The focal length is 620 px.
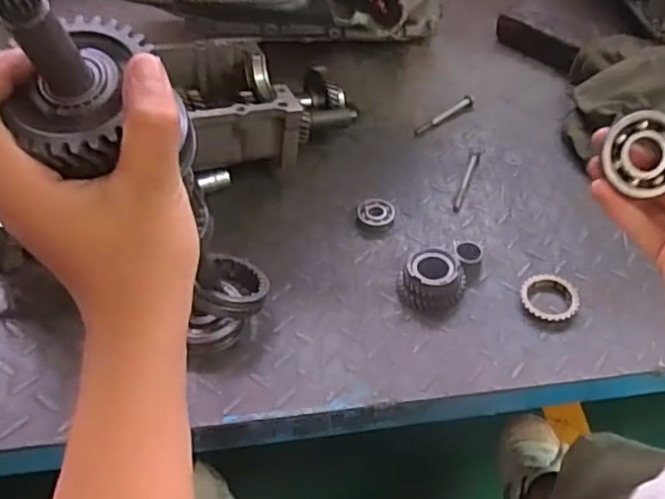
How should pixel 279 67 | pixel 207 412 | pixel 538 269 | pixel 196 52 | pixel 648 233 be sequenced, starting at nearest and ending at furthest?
pixel 648 233
pixel 207 412
pixel 538 269
pixel 196 52
pixel 279 67

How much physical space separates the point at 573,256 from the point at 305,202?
0.930 feet

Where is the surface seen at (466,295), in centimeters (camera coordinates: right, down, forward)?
(12.9, 4.4, 57.9)

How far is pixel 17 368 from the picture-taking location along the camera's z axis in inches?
21.39

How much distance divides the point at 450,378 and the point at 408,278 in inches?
4.04

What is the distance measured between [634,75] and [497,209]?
275mm

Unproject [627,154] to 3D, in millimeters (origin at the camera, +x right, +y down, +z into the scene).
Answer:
(181, -59, 359)

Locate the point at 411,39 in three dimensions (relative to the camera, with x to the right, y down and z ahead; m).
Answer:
(0.115, -0.297, 0.885)

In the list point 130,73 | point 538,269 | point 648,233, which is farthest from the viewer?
point 538,269

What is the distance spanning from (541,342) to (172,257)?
0.350 metres

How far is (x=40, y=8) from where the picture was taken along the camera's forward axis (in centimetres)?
27.6

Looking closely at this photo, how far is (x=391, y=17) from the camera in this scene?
72.5cm

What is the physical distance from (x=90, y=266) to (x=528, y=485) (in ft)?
2.141

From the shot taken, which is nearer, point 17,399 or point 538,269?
point 17,399

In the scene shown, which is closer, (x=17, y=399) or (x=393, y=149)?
(x=17, y=399)

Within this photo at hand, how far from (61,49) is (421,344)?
0.358 meters

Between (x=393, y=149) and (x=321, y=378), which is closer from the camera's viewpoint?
(x=321, y=378)

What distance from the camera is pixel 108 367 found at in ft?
1.020

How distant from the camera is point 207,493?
0.642 meters

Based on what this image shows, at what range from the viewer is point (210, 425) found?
0.502 meters

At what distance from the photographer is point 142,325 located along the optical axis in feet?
1.022

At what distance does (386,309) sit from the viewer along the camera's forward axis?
0.570 metres

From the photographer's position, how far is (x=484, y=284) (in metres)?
0.586
